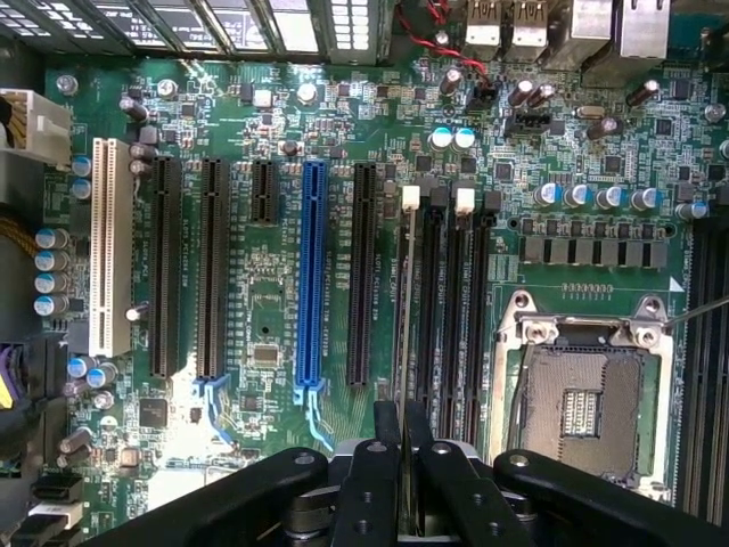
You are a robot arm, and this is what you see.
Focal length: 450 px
Q1. What is the true 3D distance from the point at column 721, row 405 to the white latch at pixel column 411, row 196? Answer in centimetres. Round it.
A1. About 16 centimeters.

Q2. Estimate depth: the empty processor socket at pixel column 581, row 399. Answer in centimetres. Round it.
A2. About 19 centimeters.

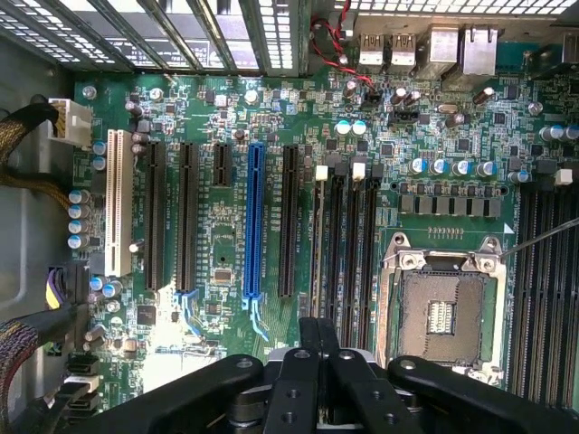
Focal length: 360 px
Q3. What is the true 3D distance from the point at column 424, row 121 to the green motherboard at pixel column 218, row 235? Answer in centimetres. Round it.
A3. About 14 centimeters.

Q4. Estimate depth: the green motherboard at pixel column 218, row 235. Answer in centimetres. Round it.
A4. About 22 centimeters.

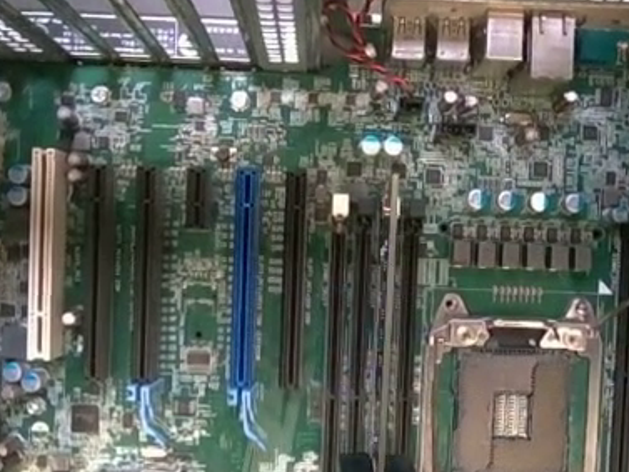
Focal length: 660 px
Q5. What is the true 3D distance from the empty processor socket at pixel column 511, row 402 to the point at column 436, row 431? Answer in centimetres. Round it.
A5. About 3 centimeters.

Q6. Estimate depth: the point at column 17, row 55. Answer in centimetres. Round it.
A6. About 28 centimeters.

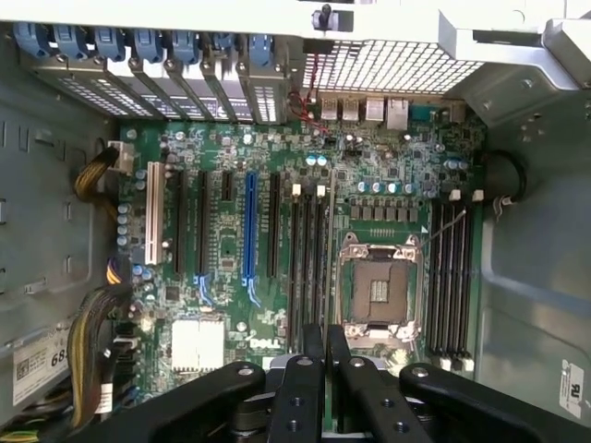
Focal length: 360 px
Q7. What is the true 3D distance from the point at column 354, row 229 to the socket at pixel column 379, row 291? Answer in centimetres. Round it.
A7. About 6 centimeters.

Q8. Estimate depth: the socket at pixel column 379, row 291. Answer in centimetres. Round it.
A8. About 32 centimeters.

